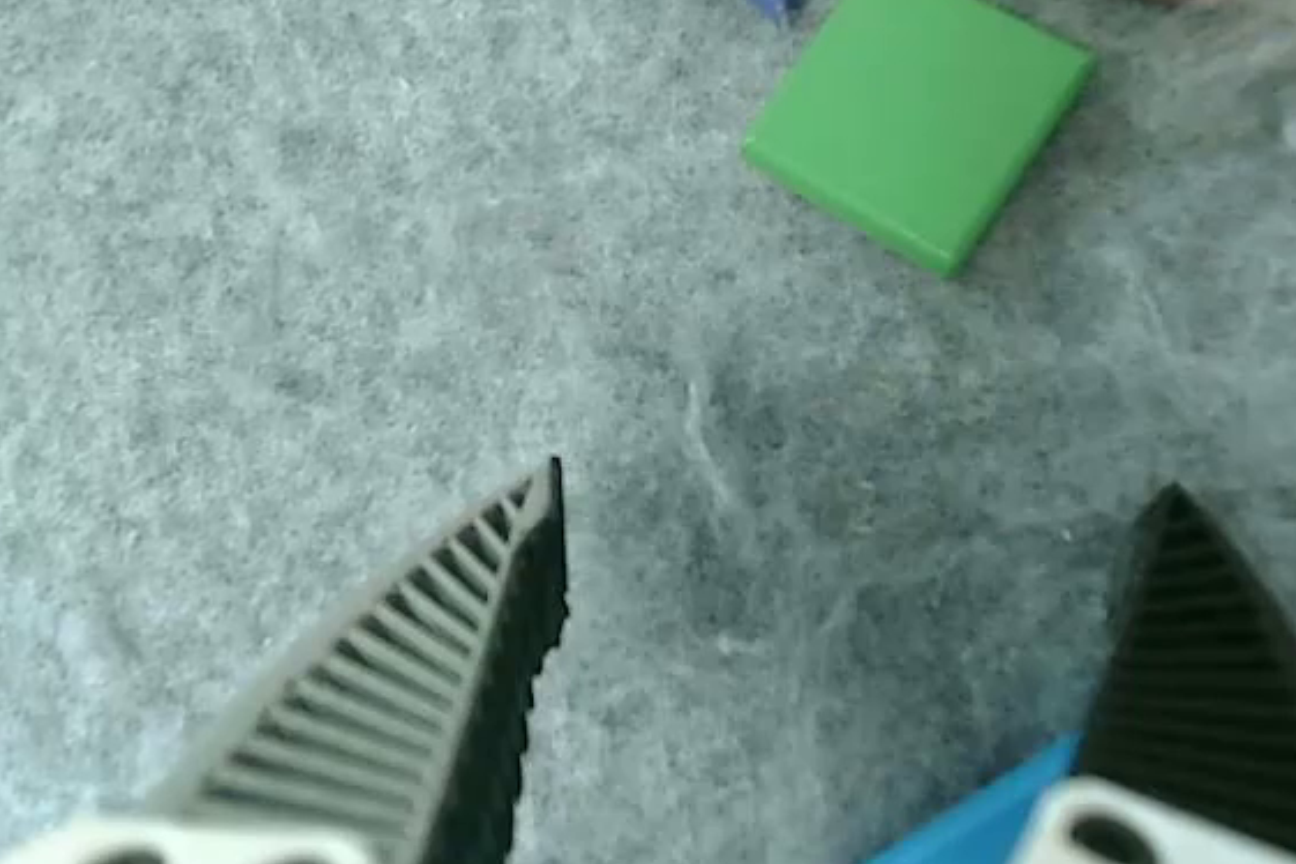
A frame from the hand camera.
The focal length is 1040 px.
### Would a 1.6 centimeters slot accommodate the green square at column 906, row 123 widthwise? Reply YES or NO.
NO

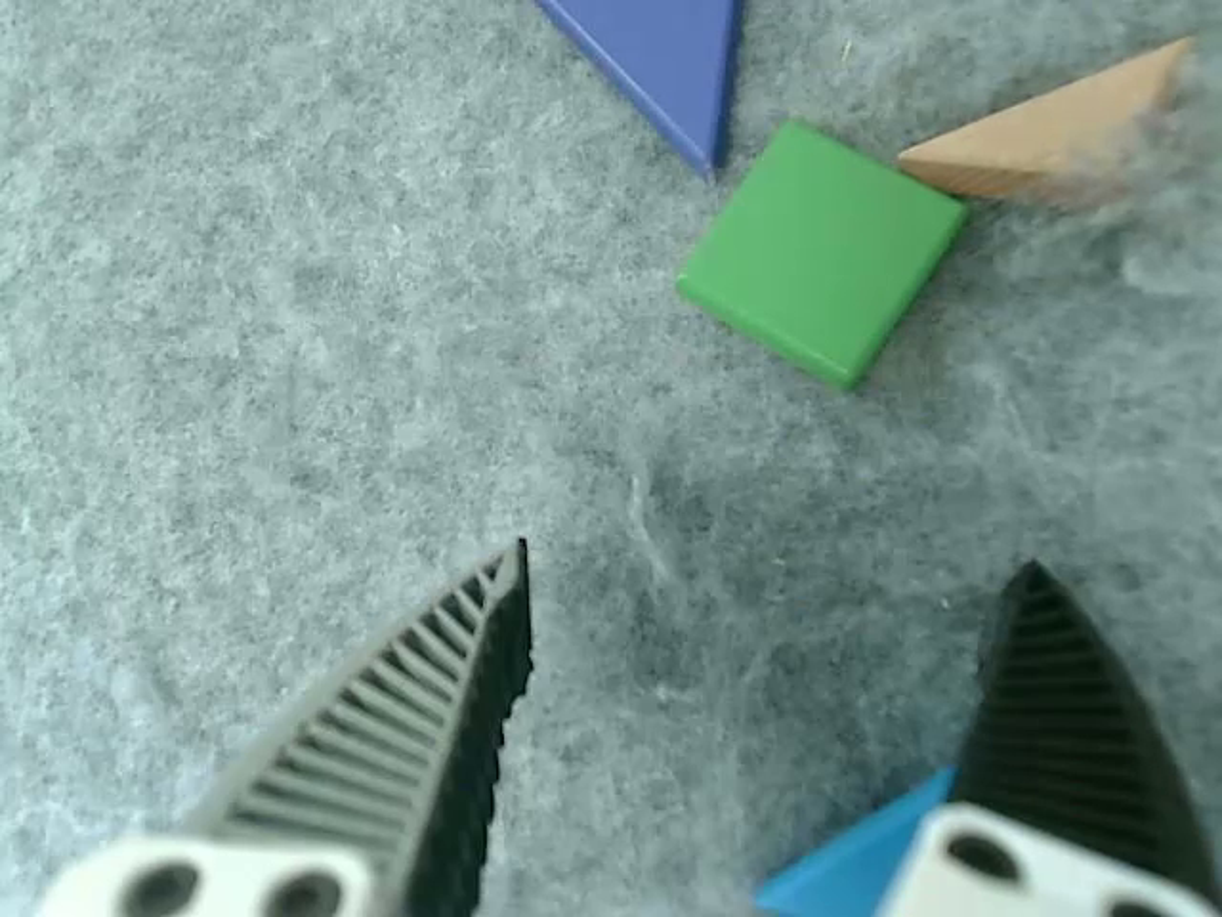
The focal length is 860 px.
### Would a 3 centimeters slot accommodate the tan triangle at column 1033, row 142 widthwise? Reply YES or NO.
YES

